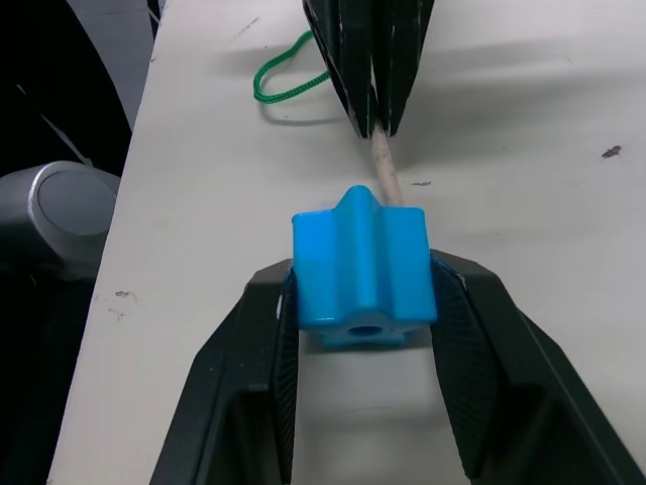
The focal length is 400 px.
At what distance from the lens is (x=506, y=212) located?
4.19 inches

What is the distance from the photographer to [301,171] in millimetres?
121

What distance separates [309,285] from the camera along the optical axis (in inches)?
3.32

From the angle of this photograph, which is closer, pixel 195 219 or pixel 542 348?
pixel 542 348

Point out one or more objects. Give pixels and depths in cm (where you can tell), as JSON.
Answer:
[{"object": "star-shaped block", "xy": [363, 268], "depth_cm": 7.7}, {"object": "lace", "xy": [287, 95]}]

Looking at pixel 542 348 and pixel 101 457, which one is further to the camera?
pixel 101 457

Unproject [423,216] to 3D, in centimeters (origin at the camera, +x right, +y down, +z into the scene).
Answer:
(2.3, -0.5, 9.2)

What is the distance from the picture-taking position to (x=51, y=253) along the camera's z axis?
0.842 feet

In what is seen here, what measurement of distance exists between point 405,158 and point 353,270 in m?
0.053

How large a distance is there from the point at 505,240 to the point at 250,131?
86 mm

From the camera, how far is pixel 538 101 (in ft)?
0.415

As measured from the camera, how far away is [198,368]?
2.41 inches

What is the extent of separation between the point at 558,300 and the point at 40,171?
309 millimetres

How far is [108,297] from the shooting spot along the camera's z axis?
0.105 metres

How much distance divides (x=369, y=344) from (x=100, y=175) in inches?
11.18

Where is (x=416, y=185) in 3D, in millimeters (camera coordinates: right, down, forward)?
(27, -16, 113)

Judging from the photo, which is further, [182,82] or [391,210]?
[182,82]

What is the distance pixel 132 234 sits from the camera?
0.377ft
